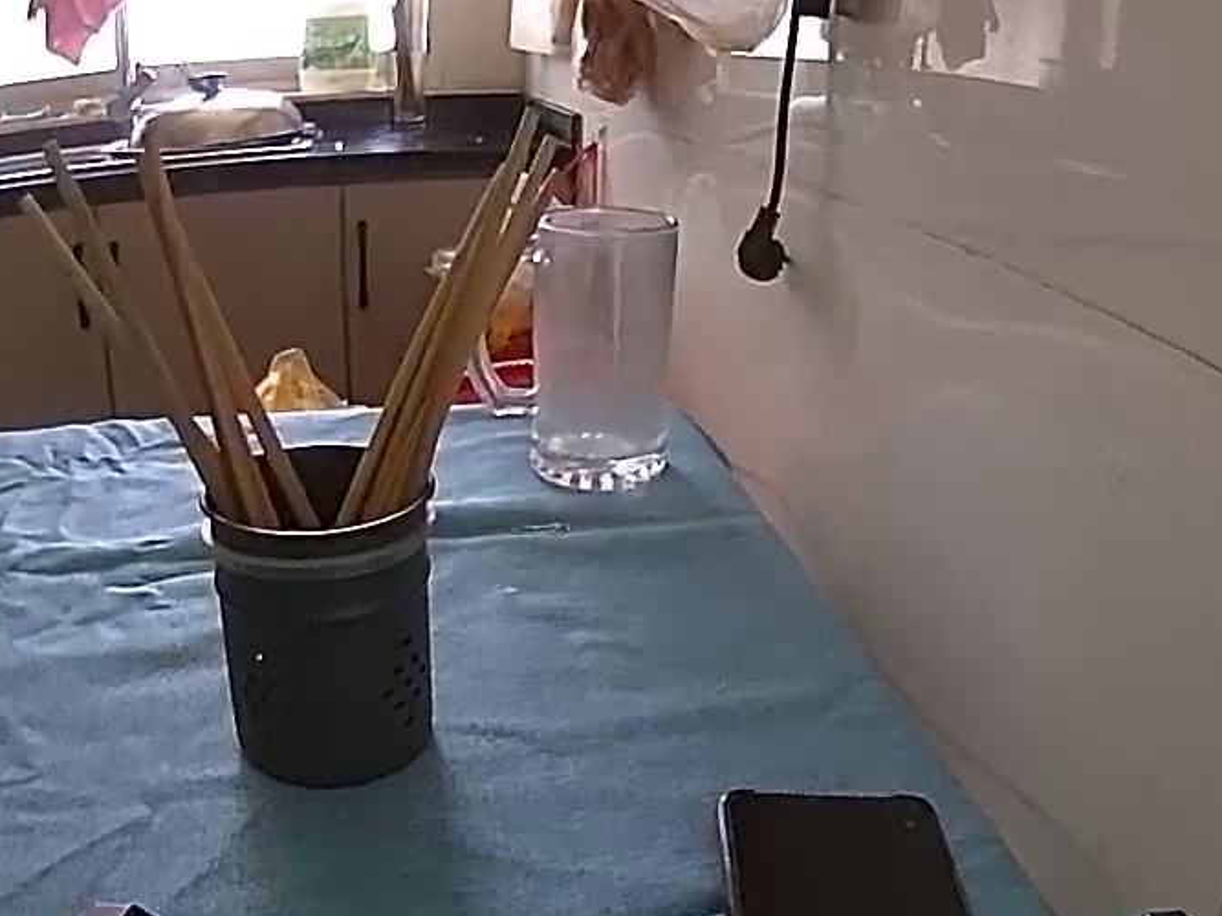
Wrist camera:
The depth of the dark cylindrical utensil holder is thirty-six centimetres.
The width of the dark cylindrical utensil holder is seven centimetres.
